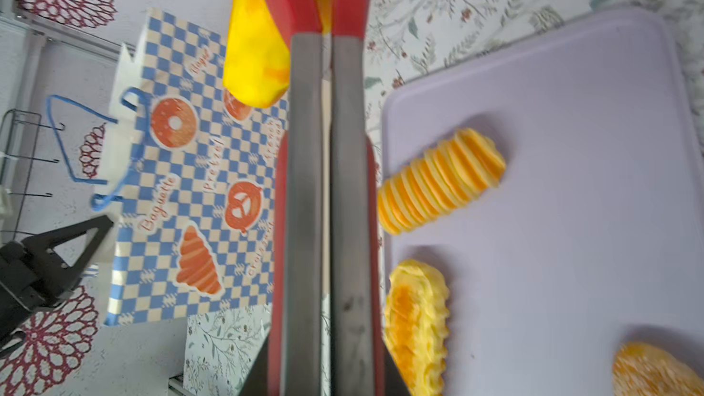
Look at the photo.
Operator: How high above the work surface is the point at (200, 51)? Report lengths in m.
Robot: 0.230 m
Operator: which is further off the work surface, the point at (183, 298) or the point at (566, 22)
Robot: the point at (183, 298)
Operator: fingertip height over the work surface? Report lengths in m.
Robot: 0.281 m
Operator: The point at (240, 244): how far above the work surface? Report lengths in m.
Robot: 0.159 m
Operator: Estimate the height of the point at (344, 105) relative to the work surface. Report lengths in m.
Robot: 0.303 m
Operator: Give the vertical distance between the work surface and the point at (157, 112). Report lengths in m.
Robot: 0.261 m
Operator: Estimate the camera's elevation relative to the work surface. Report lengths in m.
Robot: 0.353 m
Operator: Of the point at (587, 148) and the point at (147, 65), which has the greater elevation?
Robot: the point at (147, 65)
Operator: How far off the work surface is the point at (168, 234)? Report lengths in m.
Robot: 0.237 m
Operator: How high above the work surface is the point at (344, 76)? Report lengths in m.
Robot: 0.302 m
